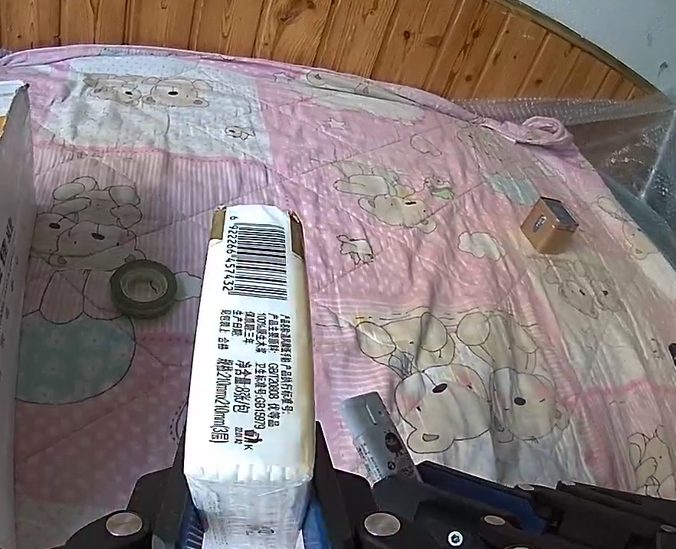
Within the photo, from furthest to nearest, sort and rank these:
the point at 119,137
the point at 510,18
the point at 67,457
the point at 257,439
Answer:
the point at 510,18 → the point at 119,137 → the point at 67,457 → the point at 257,439

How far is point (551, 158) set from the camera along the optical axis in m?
0.768

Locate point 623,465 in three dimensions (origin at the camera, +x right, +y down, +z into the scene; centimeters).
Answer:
(27.8, 16.7, 35.8)

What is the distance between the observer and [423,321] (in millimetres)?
386

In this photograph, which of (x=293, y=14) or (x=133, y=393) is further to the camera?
(x=293, y=14)

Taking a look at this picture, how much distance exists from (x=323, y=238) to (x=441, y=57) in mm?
451

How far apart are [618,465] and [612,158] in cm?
77.8

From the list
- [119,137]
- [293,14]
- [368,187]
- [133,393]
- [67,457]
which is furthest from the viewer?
[293,14]

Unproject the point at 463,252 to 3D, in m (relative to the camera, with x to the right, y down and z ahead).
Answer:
(0.131, -0.024, 0.480)

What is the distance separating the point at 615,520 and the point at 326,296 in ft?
0.906

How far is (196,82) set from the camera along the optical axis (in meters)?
0.562

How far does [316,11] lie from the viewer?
0.592m

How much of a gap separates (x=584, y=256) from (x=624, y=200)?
37.5 cm

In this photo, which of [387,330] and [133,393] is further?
[387,330]

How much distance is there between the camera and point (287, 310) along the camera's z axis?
0.324 feet

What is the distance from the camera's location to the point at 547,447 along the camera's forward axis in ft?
1.127

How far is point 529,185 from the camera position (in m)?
0.669

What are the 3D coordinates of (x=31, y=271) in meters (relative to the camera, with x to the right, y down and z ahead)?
(-0.225, -0.006, 0.295)

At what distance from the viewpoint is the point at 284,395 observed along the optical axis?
0.275ft

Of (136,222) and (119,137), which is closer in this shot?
(136,222)

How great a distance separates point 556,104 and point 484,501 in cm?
82.4

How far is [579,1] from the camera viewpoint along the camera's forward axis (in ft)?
2.097

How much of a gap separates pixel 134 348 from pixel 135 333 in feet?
0.040
